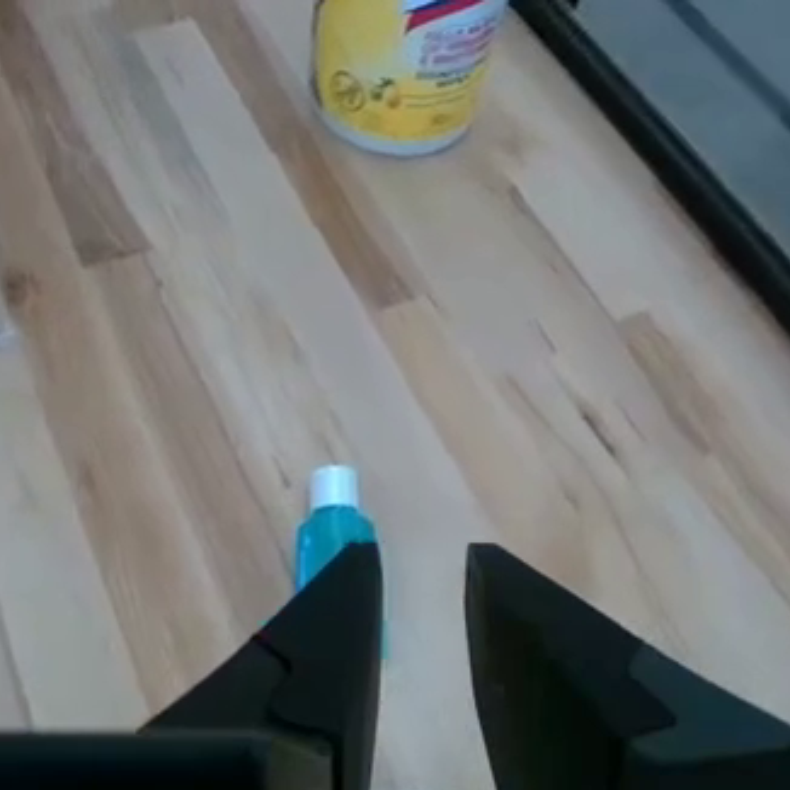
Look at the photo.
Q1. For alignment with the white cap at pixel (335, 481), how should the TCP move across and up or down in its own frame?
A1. 1.7 centimeters left, 8.7 centimeters down.

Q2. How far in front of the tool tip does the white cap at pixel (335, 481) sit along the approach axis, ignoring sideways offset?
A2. ~23.4 centimeters.

